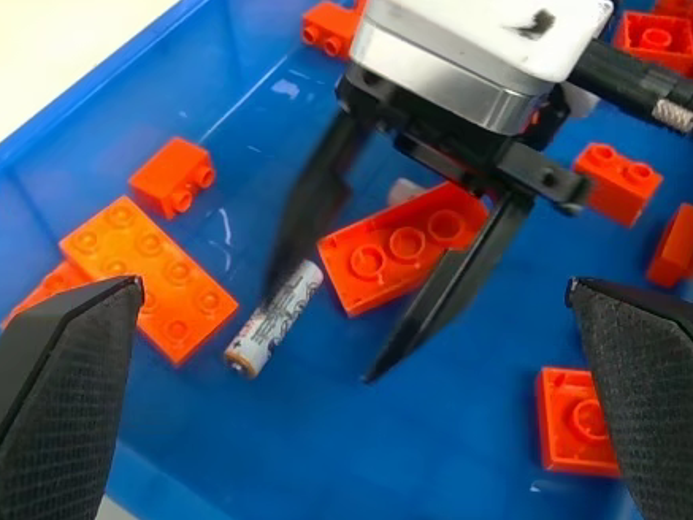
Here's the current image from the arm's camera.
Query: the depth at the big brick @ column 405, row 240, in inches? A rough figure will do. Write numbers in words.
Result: nine inches
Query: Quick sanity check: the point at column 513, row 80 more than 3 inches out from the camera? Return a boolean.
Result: true
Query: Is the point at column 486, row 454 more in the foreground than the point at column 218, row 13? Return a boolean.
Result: true
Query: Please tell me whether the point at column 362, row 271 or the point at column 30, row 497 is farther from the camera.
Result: the point at column 362, row 271
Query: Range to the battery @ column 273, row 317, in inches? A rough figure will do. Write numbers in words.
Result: eight inches
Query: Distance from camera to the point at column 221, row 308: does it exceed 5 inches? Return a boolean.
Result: true
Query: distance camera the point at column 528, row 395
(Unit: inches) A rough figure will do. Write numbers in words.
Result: eight inches
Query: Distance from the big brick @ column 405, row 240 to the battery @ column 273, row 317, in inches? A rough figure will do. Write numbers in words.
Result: two inches
